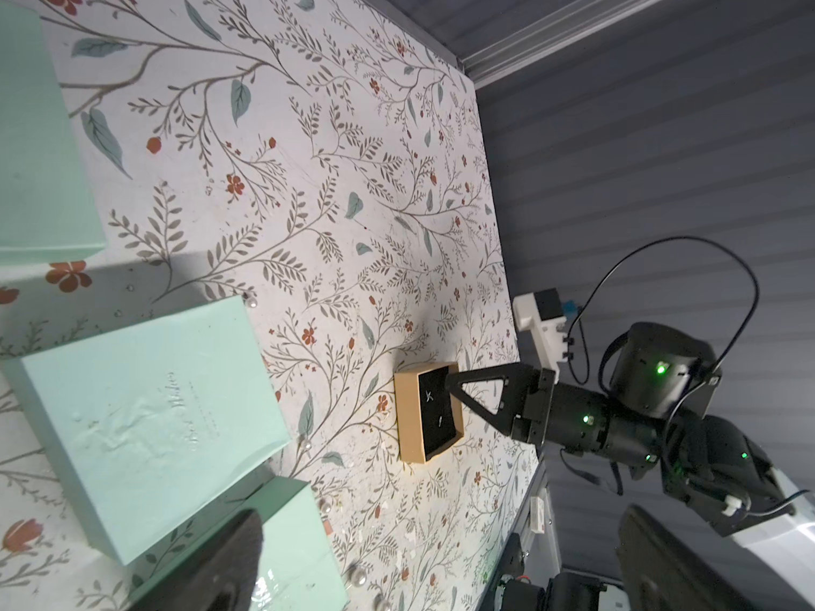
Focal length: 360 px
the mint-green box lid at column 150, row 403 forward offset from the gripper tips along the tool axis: 2.9 in
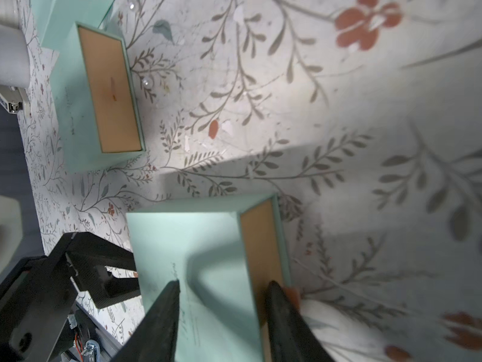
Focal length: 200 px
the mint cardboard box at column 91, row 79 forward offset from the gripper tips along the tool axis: 3.8 in
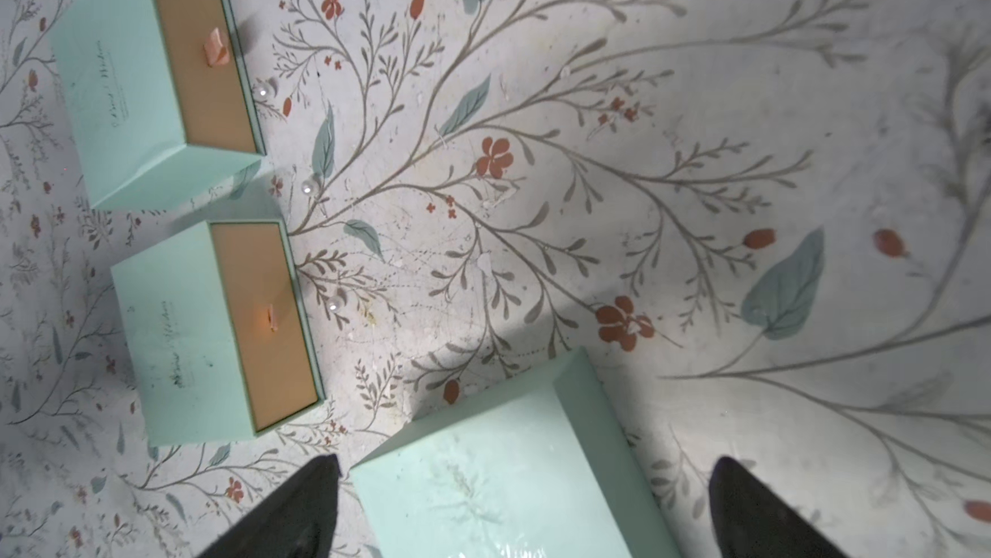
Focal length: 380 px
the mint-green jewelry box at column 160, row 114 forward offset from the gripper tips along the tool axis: 4.5 in
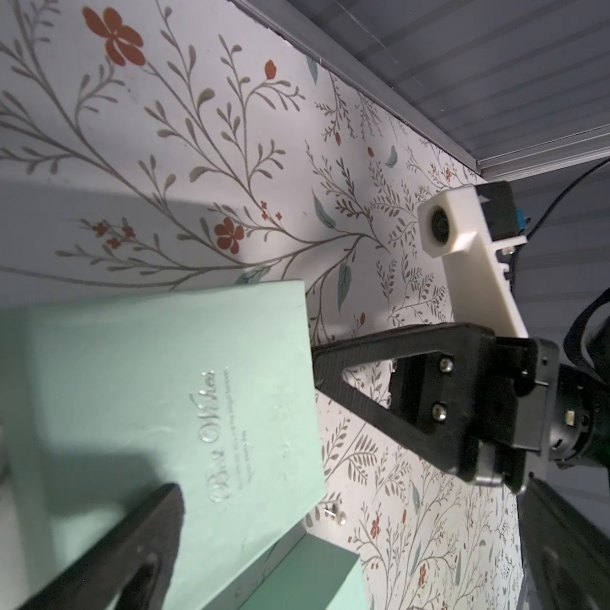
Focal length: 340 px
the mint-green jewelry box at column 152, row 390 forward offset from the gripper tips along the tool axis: 0.5 in
